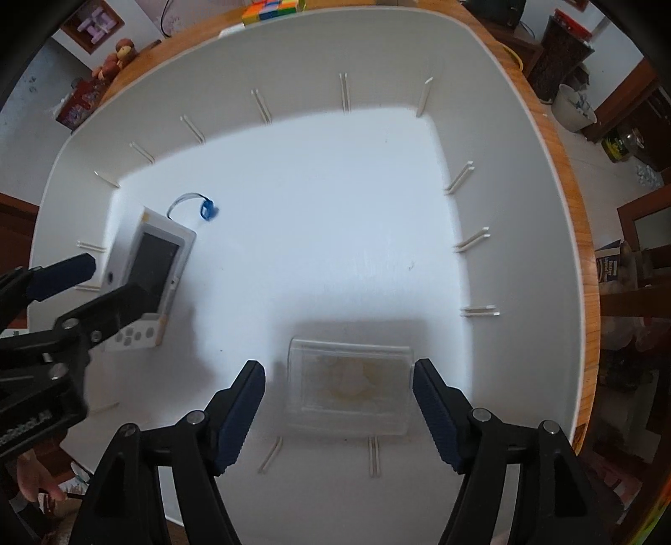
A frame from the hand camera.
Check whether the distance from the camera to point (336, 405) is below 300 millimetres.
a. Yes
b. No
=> a
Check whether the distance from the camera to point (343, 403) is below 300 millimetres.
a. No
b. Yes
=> b
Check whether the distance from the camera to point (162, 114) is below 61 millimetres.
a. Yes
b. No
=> b
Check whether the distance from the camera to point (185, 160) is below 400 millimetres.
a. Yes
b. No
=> a
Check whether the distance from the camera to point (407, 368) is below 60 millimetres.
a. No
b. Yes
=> a
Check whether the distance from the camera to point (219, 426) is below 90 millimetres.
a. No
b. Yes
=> b
